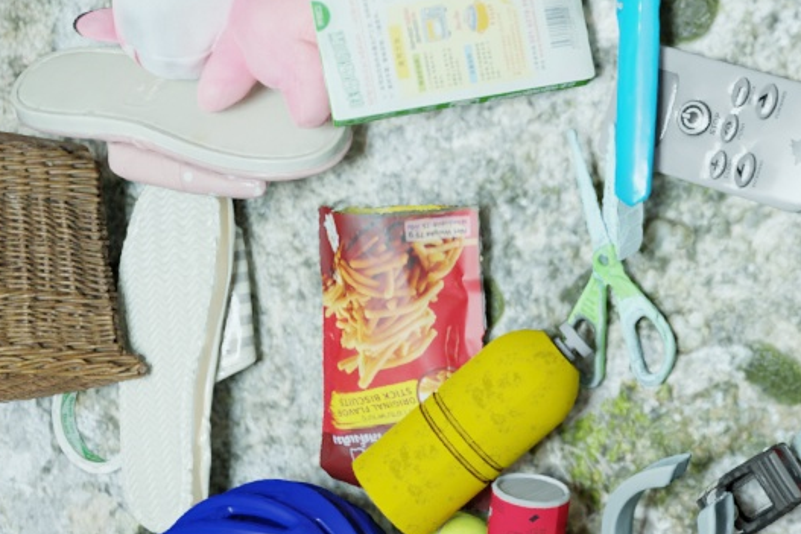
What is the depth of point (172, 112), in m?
0.97
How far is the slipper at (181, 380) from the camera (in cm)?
104.4
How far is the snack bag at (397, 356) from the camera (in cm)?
96.5
